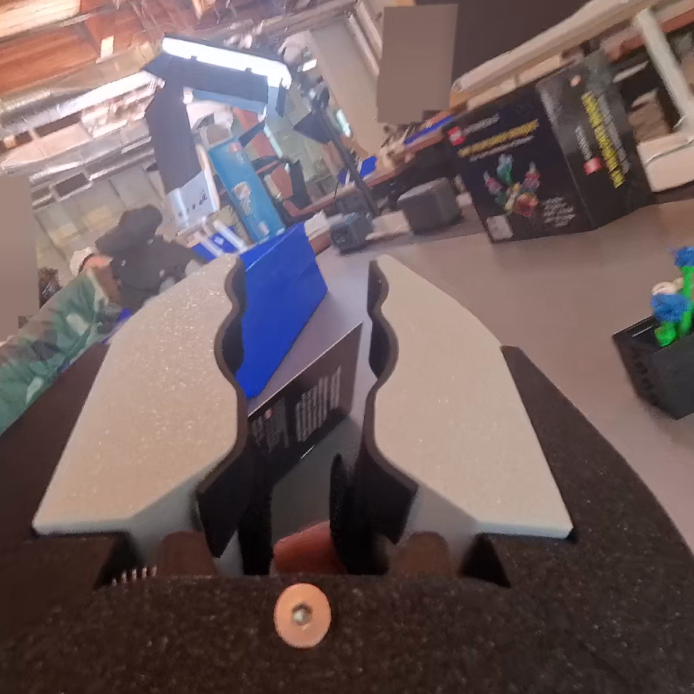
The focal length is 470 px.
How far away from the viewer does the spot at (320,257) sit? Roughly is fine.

94 centimeters

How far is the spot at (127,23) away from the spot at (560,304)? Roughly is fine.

576 centimeters

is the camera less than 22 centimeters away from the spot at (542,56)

no

